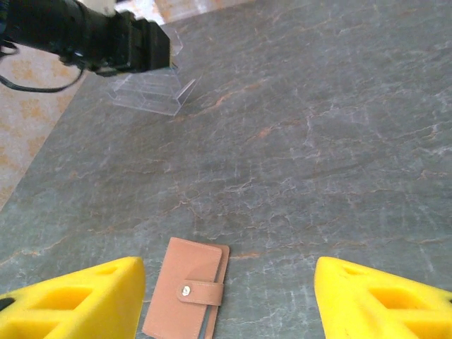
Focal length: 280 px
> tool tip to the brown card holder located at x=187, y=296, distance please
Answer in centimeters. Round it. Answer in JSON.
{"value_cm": 23}
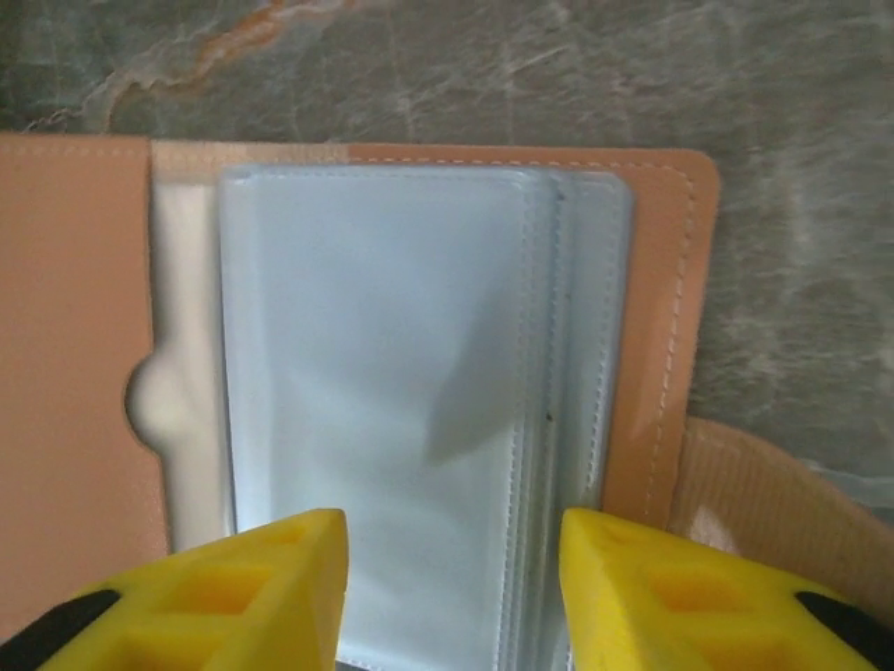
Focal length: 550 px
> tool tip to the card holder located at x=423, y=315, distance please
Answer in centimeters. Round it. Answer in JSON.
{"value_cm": 4}
